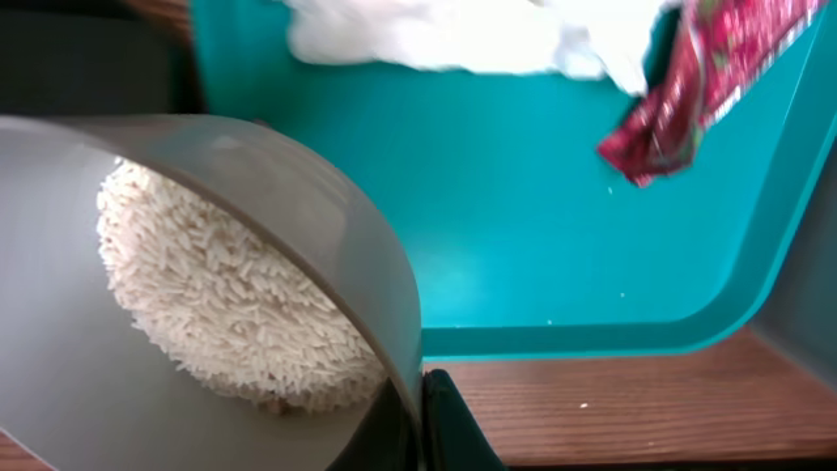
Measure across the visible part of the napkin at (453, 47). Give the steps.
Real size ≈ 15.0 cm
Edge pixels: (289, 47), (648, 47)
Apparent size = 648 - 289 = 359 px
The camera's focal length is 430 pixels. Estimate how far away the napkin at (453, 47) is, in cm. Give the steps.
Depth = focal length · real size / apparent size = 430 · 15.0 / 359 = 18.0 cm
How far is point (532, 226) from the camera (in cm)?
23.9
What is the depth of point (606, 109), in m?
0.212
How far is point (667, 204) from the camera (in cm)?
23.6
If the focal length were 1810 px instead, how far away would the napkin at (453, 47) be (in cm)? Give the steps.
Depth = focal length · real size / apparent size = 1810 · 15.0 / 359 = 75.6 cm
